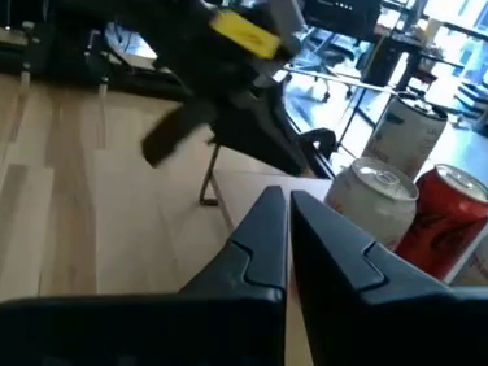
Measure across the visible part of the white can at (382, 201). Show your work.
Actual size ≈ 5.9 cm
Opposite edges: (342, 172), (411, 222)
Size in the image = √((411 - 342)² + (222 - 172)²) = 85 px
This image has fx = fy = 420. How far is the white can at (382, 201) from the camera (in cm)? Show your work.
Depth = focal length · actual size / size in the image = 420 · 5.9 / 85 = 29.2 cm
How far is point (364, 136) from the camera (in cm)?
336.6
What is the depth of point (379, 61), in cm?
365.2
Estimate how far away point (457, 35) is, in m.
4.698
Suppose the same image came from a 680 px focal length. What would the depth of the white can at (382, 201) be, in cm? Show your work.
Depth = focal length · actual size / size in the image = 680 · 5.9 / 85 = 47.2 cm
